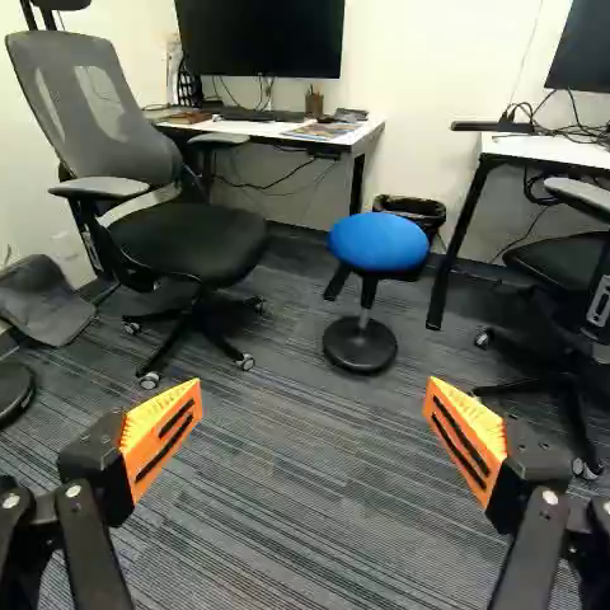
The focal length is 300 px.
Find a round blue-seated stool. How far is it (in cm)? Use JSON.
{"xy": [379, 247], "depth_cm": 90.6}
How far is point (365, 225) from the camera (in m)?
0.955
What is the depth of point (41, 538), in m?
0.100
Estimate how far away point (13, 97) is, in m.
1.162
